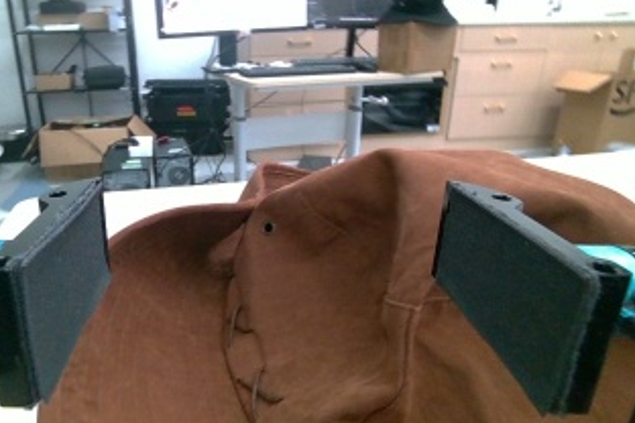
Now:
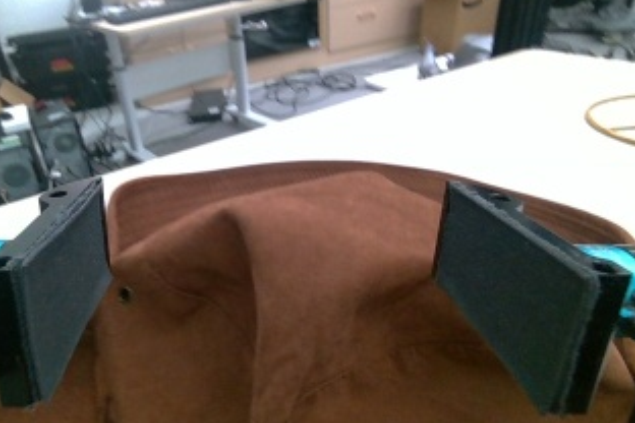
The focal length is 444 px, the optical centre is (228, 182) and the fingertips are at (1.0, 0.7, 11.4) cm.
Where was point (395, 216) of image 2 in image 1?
[533, 179]
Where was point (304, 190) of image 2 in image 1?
[448, 151]
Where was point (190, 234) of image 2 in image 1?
[344, 169]
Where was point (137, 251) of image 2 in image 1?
[292, 184]
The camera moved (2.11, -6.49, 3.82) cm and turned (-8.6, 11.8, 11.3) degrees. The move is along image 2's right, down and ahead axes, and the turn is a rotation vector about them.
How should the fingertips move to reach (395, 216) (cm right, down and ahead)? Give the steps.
Match in image 1: (533, 179)
Lens distortion: small
Without the rotation = (533, 179) rotated by (8.6, -11.8, -11.3) degrees = (407, 70)
Disparity in y = 70 - 216 = -146 px
Pixels from centre = 70 - 182 = -112 px
Depth = (focal length * move down - pixels from centre * move ahead) / disparity = (444 * (-6.49) - (-112) * 3.82) / (-146) = (-2881.56 - (-427.84)) / (-146) = -2453.72 / (-146) = 16.8 cm
Right of the camera = (x - centre x) * depth / focal length = (395 - 228) * 16.8 / 444 = 6.3 cm
Down from the camera = (y - centre y) * depth / focal length = (216 - 182) * 16.8 / 444 = 1.3 cm
From the fingertips = (right, down, depth) - fingertips = (6.3, 1.3, 16.8) - (1.0, 0.7, 11.4) = (5.3, 0.6, 5.4) cm
If I closed now, would that point be between the fingertips? no
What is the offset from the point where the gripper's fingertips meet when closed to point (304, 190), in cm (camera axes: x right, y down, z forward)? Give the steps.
Match in image 1: (448, 151)
Lens distortion: small
Without the rotation = (448, 151) rotated by (8.6, -11.8, -11.3) degrees = (332, 56)
Disparity in y = 56 - 190 = -134 px
Pixels from centre = 56 - 182 = -126 px
Depth = (focal length * move down - pixels from centre * move ahead) / disparity = (444 * (-6.49) - (-126) * 3.82) / (-134) = (-2881.56 - (-481.32)) / (-134) = -2400.24 / (-134) = 17.9 cm
Right of the camera = (x - centre x) * depth / focal length = (304 - 228) * 17.9 / 444 = 3.1 cm
Down from the camera = (y - centre y) * depth / focal length = (190 - 182) * 17.9 / 444 = 0.3 cm
From the fingertips = (right, down, depth) - fingertips = (3.1, 0.3, 17.9) - (1.0, 0.7, 11.4) = (2.1, -0.4, 6.5) cm
If I closed now, would that point be between the fingertips? no
